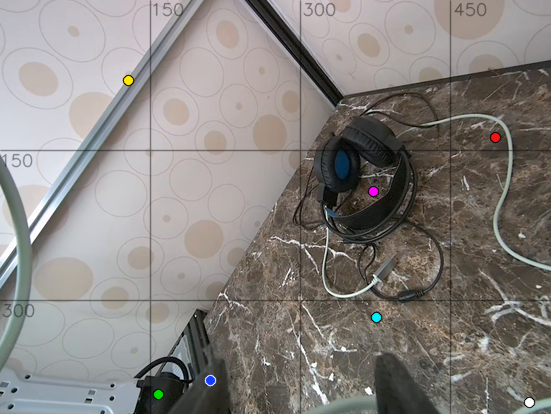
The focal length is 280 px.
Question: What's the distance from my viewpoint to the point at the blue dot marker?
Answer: 81 mm

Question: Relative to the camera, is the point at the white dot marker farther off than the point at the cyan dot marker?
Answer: no

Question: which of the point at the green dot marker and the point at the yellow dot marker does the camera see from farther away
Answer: the point at the yellow dot marker

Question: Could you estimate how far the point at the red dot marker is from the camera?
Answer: 365 mm

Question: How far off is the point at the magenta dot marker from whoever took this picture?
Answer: 503 mm

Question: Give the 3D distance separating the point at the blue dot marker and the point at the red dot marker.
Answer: 460 mm

